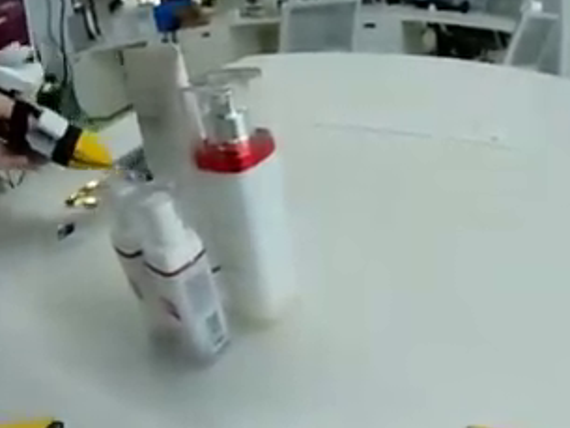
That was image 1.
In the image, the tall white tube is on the left.
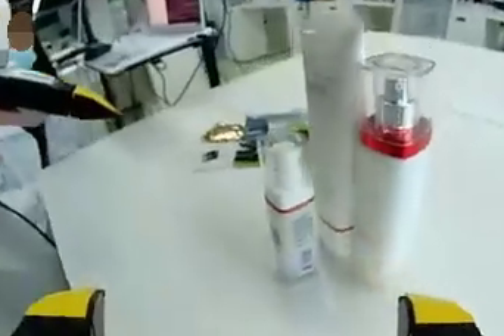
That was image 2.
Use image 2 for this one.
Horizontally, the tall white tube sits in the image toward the right.
